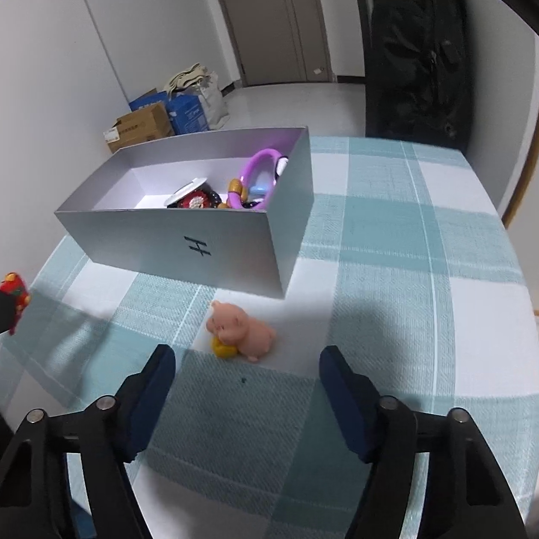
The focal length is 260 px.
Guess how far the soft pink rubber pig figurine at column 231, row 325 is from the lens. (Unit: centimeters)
Around 12.3 cm
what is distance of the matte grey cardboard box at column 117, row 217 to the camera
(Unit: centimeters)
Around 13.7 cm
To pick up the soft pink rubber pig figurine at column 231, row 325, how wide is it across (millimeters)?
Around 17 mm
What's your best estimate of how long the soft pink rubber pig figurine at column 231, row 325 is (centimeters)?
Around 3.3 cm
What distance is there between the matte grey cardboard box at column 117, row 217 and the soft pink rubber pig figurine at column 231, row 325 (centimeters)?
Around 9.1 cm
